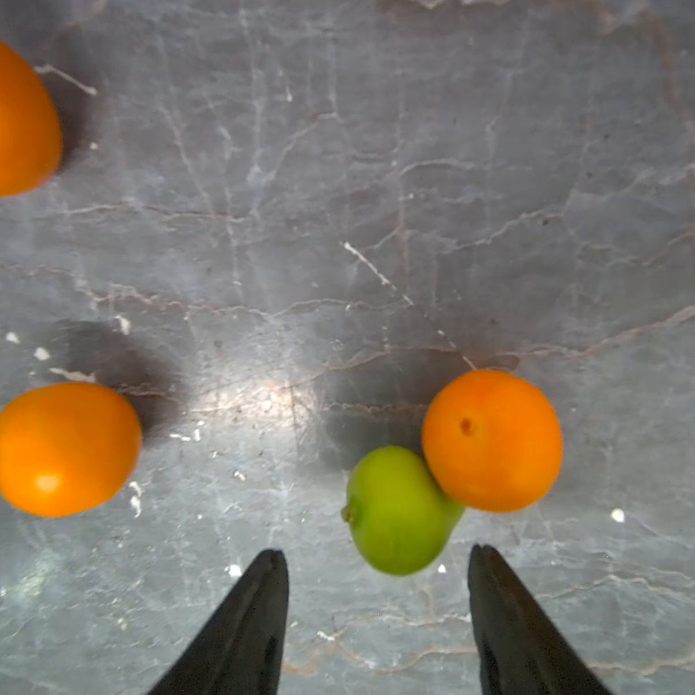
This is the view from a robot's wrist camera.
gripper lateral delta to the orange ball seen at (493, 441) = 0.03 metres to the right
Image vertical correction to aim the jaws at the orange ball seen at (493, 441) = Up
